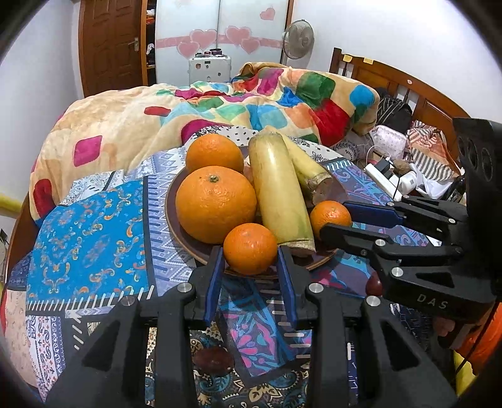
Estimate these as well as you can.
Estimate how far from the lens the small orange located at [250, 247] is. Roughly is fine. Don't use digits.
Answer: eleven centimetres
width check, the small orange located at [250, 247] vs 5 centimetres: is it wider
Answer: no
In this picture, how far from the camera is the brown plate? Roughly is fine. Don't use digits.
Answer: fifteen centimetres
